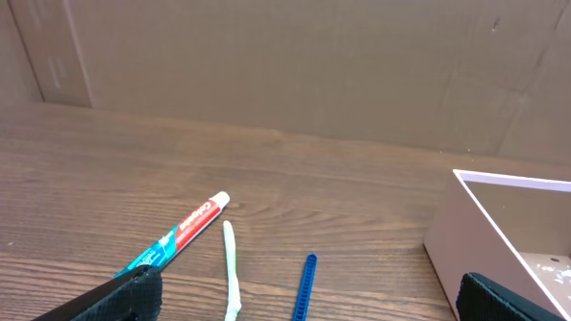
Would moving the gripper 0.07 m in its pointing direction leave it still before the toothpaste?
Yes
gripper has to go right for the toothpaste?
No
